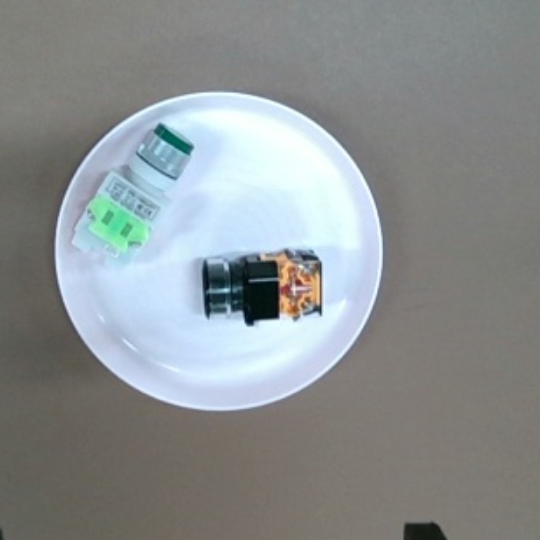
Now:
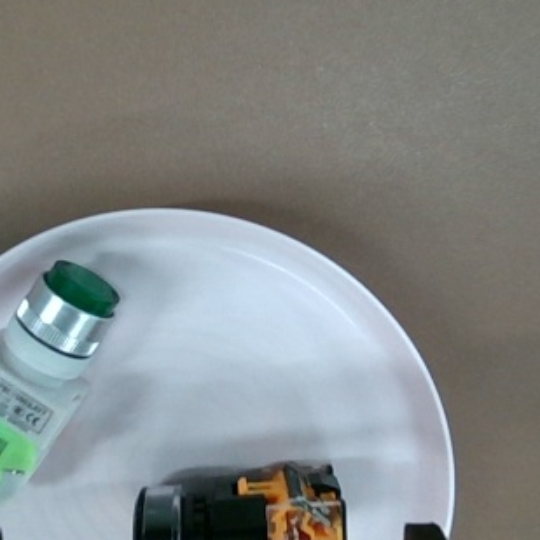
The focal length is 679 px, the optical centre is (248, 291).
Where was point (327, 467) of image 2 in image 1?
[310, 250]
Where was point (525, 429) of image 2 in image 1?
[425, 230]
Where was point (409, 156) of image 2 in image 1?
[362, 65]
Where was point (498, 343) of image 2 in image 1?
[411, 178]
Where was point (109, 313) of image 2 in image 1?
[189, 153]
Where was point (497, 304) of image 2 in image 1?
[410, 155]
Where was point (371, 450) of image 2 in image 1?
[336, 241]
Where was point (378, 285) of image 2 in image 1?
[342, 142]
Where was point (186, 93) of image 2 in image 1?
[233, 24]
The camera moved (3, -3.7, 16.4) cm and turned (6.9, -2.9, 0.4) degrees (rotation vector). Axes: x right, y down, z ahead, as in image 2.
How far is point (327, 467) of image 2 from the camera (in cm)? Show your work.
In image 1: (310, 250)
Lens distortion: small
With the camera's turn undone = (310, 250) rotated by (-6.9, 2.9, -0.4) degrees = (345, 331)
Disparity in y = 331 - 467 = -136 px
Pixels from centre = 331 - 291 = 40 px
Depth = (focal length * move down - pixels from centre * move ahead) / disparity = (679 * (-3.7) - 40 * 16.4) / (-136) = (-2512.3 - 656) / (-136) = -3168.3 / (-136) = 23.3 cm
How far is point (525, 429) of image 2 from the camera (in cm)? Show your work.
In image 1: (425, 230)
Lens distortion: small
With the camera's turn undone = (425, 230) rotated by (-6.9, 2.9, -0.4) degrees = (461, 310)
Disparity in y = 310 - 429 = -119 px
Pixels from centre = 310 - 291 = 19 px
Depth = (focal length * move down - pixels from centre * move ahead) / disparity = (679 * (-3.7) - 19 * 16.4) / (-119) = (-2512.3 - 311.6) / (-119) = -2823.9 / (-119) = 23.7 cm
